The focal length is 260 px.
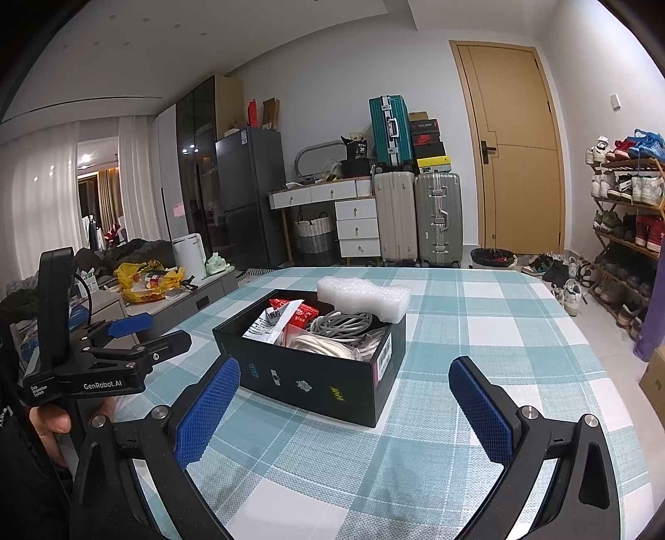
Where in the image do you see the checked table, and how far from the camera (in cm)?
(478, 328), 31.9 cm

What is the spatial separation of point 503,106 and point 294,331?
8.551 ft

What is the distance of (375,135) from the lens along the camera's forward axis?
5.648 feet

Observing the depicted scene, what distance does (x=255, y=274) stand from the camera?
2.366 m

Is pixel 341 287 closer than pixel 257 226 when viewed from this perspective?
Yes

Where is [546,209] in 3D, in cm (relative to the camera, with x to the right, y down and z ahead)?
(190.1, -73.3, 176.0)

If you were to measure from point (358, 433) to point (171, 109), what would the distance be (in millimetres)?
3857

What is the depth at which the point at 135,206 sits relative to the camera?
2473mm

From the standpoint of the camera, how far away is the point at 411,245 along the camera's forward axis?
192.5 cm

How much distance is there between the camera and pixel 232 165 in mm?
2148

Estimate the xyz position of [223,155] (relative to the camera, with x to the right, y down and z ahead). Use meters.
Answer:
(-1.240, -1.346, 2.138)

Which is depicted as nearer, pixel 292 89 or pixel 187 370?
pixel 187 370

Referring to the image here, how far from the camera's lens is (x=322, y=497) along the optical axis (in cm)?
13.7

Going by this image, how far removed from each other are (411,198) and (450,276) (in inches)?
56.78

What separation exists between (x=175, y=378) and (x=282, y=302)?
0.188 m

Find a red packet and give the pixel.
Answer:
(293,314)

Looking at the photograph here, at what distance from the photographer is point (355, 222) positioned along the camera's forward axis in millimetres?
2023

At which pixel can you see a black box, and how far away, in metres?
[316, 378], 0.201 metres

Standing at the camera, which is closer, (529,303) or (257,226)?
(529,303)

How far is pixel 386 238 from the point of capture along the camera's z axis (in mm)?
1977
